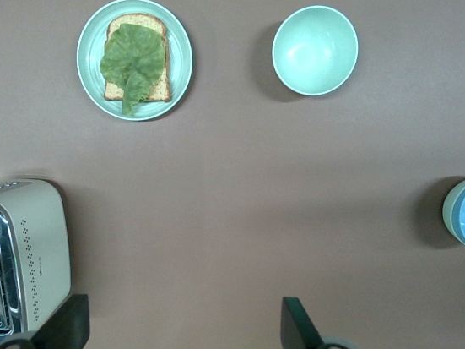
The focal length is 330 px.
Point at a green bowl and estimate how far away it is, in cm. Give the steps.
Position in the image: (448, 212)
Endpoints: (457, 184), (457, 240)
Apparent size = 240 - 184 = 56 px
Actual size: about 9.7 cm
Distance = focal length * actual size / apparent size = 330 * 9.7 / 56 = 57.2 cm
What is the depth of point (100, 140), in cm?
60.8
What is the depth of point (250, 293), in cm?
65.2
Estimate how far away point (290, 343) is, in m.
0.13
